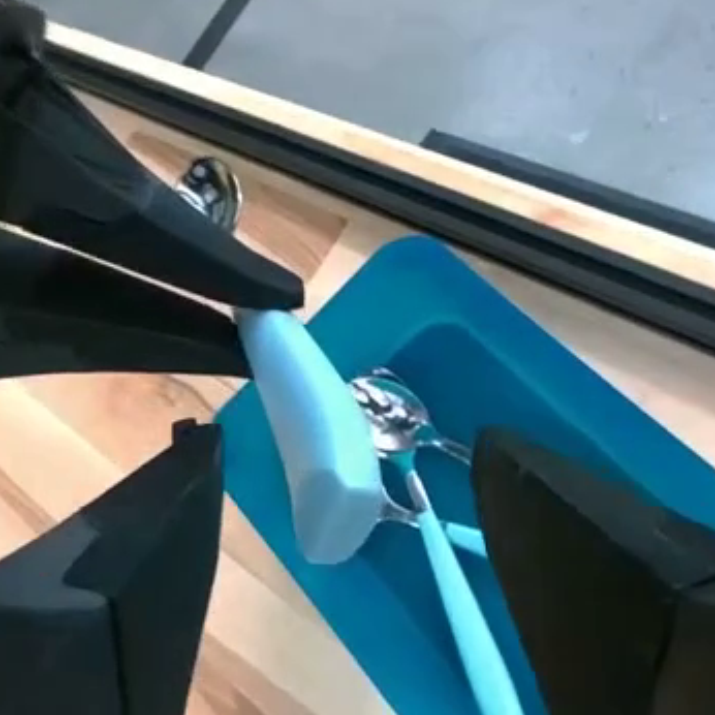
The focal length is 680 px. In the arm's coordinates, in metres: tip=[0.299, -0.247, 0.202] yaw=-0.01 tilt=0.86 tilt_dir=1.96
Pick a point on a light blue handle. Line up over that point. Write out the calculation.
Light blue handle: pixel (480, 656)
Going straight down, the gripper lands at: (365, 458)
Gap right in the image ~ -0.018 m (measured in the arm's xy plane; from this camera angle, the point appears right of the landing spot)
Gap up in the image ~ -0.032 m
Image right, in the arm's axes = (cos(yaw), sin(yaw)) = (cos(-0.01), sin(-0.01)) = (1.000, -0.010)
Image up, in the arm's axes = (-sin(yaw), cos(yaw)) = (0.010, 1.000)
Move = gap right * image right + gap up * image up = -0.018 * (1.000, -0.010) + (-0.032) * (0.010, 1.000) = (-0.018, -0.032) m
Target = tip + move = (0.299, -0.247) + (-0.018, -0.032) = (0.281, -0.279) m
Distance to move = sqrt((-0.018)**2 + (-0.032)**2) = 0.037 m
Already lined up (within 0.02 m)? 0.037 >= 0.02, so no
